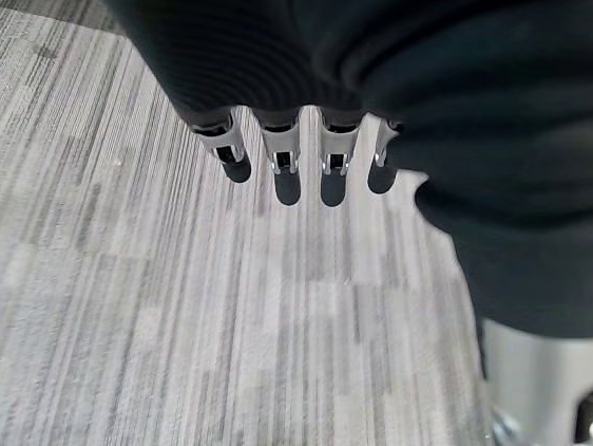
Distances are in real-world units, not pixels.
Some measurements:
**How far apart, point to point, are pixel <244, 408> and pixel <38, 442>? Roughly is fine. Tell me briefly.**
Just about 28 centimeters.

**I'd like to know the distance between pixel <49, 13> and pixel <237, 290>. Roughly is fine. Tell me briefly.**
About 66 centimeters, straight-line.

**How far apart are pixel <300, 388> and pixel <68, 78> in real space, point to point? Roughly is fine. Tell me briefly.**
Just about 70 centimeters.

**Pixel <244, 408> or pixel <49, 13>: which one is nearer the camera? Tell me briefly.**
pixel <244, 408>

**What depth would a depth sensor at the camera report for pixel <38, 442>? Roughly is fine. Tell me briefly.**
Estimated at 46 centimeters.

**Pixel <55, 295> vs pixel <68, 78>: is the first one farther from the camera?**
Nope.

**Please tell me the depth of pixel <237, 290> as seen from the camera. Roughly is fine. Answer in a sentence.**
It's about 59 centimeters away.

